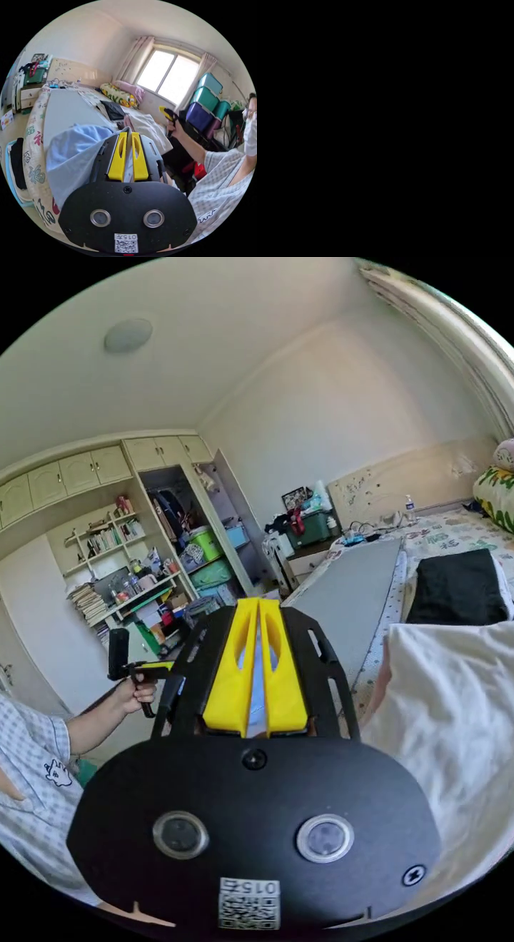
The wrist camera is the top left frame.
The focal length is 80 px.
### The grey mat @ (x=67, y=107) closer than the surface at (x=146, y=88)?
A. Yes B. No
A. Yes

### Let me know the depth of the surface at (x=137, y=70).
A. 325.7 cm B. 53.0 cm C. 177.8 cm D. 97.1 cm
C. 177.8 cm

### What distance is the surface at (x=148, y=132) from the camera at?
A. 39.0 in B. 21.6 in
B. 21.6 in

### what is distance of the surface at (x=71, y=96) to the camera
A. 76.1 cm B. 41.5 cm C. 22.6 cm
A. 76.1 cm

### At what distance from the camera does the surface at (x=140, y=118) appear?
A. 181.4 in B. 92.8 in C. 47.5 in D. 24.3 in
D. 24.3 in

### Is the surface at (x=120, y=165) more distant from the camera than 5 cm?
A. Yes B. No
A. Yes

